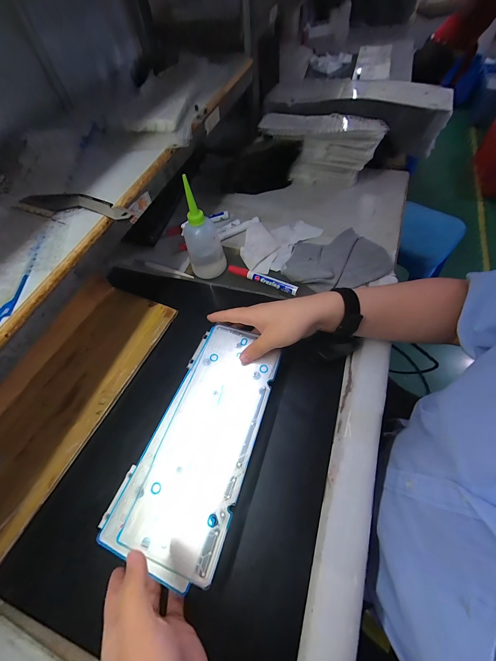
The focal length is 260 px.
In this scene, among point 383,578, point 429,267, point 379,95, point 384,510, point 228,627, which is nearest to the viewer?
point 228,627

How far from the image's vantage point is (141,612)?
0.629 feet

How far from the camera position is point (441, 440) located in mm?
283

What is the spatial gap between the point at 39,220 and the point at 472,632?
0.521 metres

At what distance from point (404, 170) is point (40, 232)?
2.527ft

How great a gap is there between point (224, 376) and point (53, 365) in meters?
0.295

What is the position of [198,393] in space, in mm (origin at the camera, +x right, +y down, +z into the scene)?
(-66, 84, 351)

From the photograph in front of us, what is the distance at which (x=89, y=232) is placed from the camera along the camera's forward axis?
0.956 ft

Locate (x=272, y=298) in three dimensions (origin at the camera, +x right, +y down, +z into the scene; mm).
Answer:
(45, -59, 483)

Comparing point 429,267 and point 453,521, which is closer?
point 453,521

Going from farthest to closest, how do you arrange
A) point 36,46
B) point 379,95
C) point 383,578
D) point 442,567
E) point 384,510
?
1. point 379,95
2. point 36,46
3. point 384,510
4. point 383,578
5. point 442,567

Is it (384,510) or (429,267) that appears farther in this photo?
(429,267)

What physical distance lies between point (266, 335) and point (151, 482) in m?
0.221

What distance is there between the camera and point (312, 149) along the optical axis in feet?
1.945

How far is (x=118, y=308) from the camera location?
0.477 meters

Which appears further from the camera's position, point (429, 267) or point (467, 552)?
point (429, 267)

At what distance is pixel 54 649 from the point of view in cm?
27.3

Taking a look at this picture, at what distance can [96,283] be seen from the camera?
478mm

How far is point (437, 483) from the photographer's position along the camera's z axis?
258 millimetres

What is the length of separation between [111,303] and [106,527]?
13.31 inches

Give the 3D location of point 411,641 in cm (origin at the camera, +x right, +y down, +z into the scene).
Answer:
(13.9, 26.3, 22.3)

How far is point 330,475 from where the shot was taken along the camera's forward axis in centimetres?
32.8

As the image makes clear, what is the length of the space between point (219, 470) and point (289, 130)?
0.675 m
